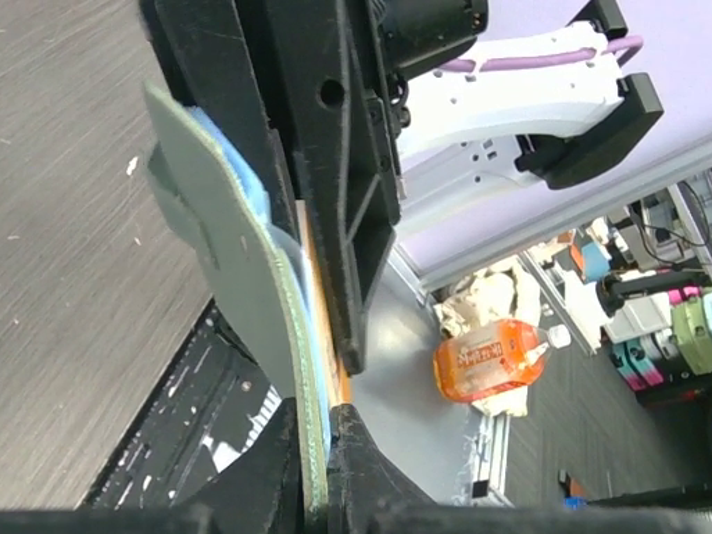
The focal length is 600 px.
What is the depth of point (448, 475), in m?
0.89
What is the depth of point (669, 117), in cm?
75.3
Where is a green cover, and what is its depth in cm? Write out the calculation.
Pixel: (687, 315)
Edge pixels: (682, 303), (708, 372)
Apparent size = sqrt((708 - 682)^2 + (372 - 303)^2) = 74 px
Real size ≈ 57.4 cm
Distance = focal length * real size / apparent size = 600 * 57.4 / 74 = 465.4 cm
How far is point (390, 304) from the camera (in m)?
0.93
